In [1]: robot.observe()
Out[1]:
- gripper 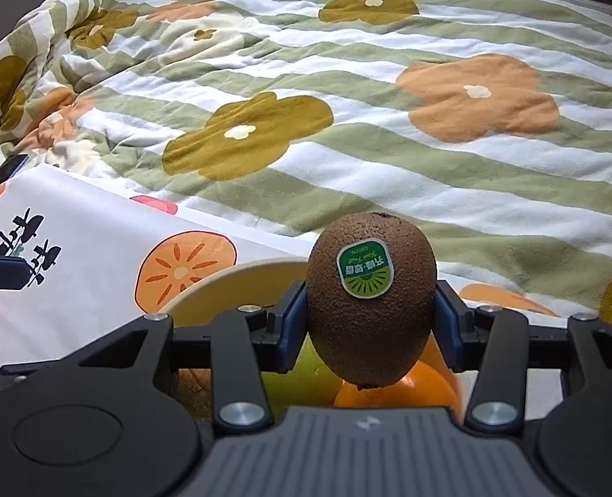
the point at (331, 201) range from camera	57 cm.
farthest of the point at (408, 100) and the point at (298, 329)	The point at (408, 100).
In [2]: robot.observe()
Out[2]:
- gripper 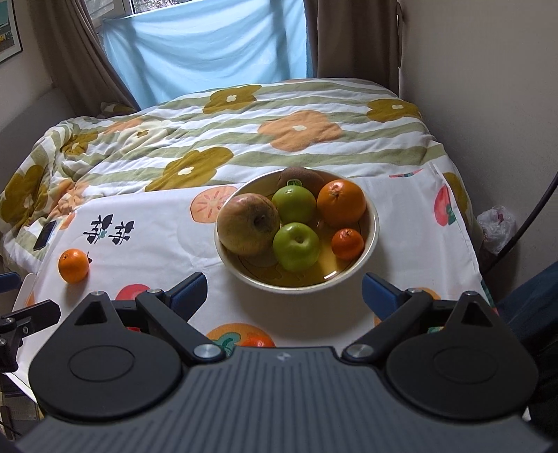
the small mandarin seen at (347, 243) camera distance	28 cm.
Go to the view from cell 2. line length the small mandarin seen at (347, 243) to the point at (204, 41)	155 cm.
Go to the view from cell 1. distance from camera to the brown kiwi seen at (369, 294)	12 cm.
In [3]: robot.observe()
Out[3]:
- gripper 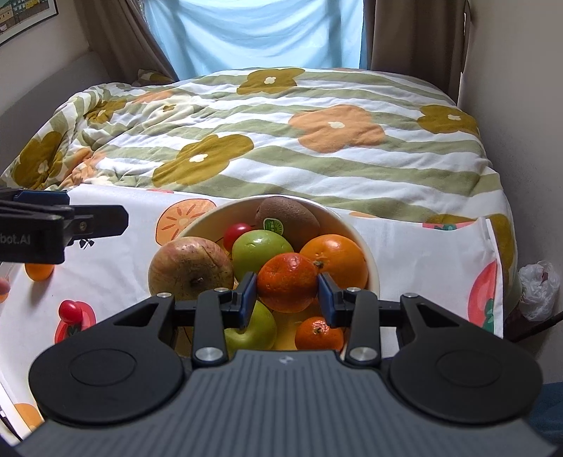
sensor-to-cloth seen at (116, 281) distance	26 cm.
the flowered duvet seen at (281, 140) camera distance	71 cm.
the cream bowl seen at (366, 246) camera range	22 cm.
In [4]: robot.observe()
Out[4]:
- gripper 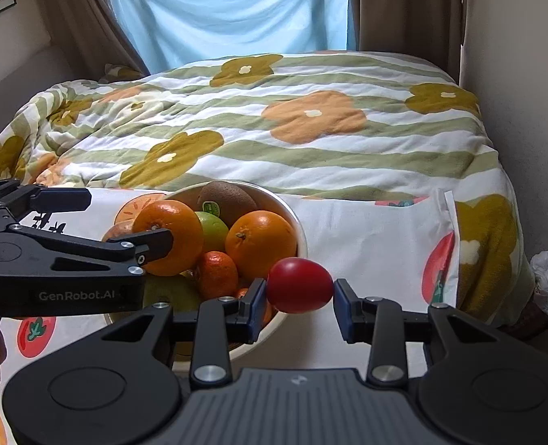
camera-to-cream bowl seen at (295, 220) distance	26 cm.
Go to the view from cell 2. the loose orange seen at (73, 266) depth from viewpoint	29 cm.
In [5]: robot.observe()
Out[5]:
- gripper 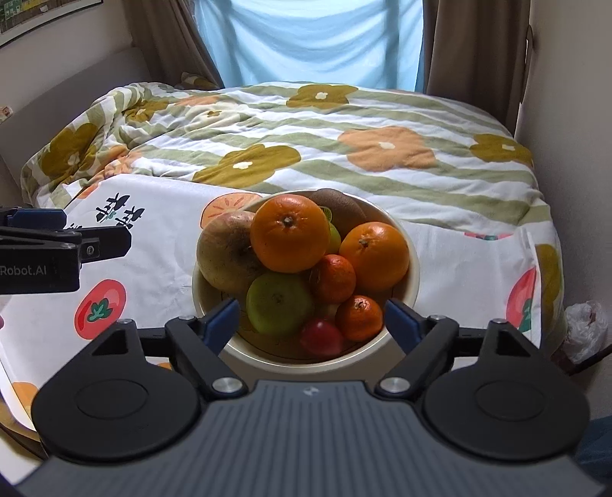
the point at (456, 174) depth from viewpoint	67 cm.
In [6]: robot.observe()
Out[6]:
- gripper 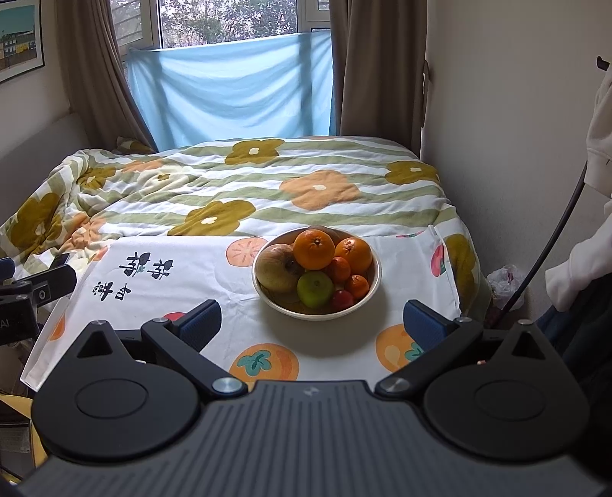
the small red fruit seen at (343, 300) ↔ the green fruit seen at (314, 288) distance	4 cm.
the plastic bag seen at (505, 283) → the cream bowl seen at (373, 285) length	64 cm.
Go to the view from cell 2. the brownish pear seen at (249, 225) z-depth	27 cm.
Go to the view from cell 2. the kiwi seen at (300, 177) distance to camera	35 cm.
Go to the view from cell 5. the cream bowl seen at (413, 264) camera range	23 cm.
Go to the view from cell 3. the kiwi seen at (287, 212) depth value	24 cm.
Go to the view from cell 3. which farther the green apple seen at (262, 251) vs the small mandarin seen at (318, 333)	The green apple.
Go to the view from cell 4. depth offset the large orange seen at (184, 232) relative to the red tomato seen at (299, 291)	8 cm.
